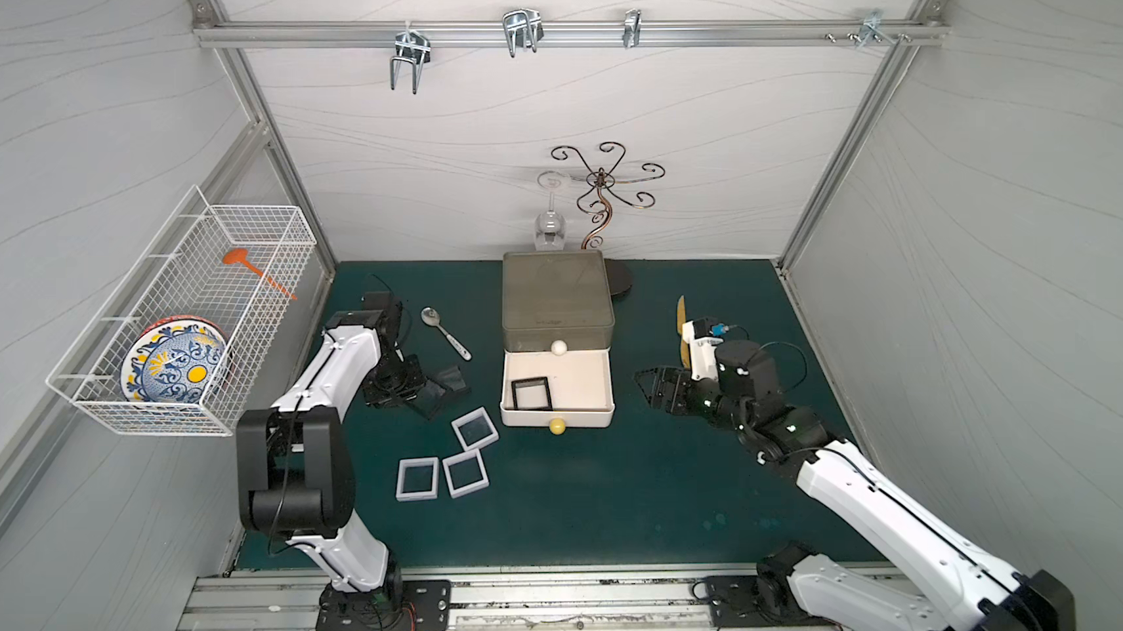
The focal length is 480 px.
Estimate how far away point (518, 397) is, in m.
0.900
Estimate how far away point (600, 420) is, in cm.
85.9
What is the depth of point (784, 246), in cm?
123.9
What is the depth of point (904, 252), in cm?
88.0
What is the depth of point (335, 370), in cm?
55.4
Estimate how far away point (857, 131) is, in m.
0.965
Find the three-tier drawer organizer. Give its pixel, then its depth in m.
(558, 324), 0.853 m
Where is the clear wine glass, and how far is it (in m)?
(549, 226), 0.971 m
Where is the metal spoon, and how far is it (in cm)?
(428, 315), 110.9 cm
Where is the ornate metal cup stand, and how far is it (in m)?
(594, 201), 0.869 m
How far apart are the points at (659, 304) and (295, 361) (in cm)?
86.0
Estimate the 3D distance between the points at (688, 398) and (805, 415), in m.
0.160
